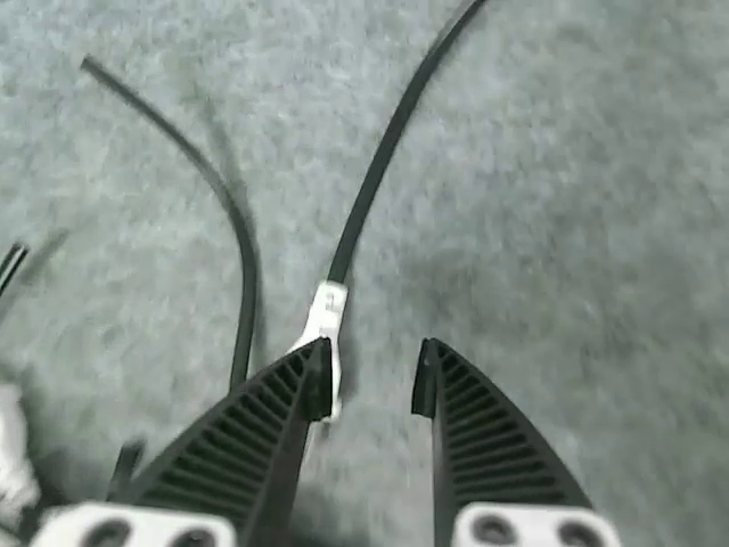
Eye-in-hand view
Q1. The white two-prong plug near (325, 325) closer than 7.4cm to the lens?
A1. No

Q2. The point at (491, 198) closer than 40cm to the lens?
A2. Yes

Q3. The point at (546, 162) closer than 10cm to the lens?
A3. No

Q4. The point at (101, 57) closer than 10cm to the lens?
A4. No

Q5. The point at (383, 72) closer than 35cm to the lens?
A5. Yes

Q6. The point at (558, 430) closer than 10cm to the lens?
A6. No

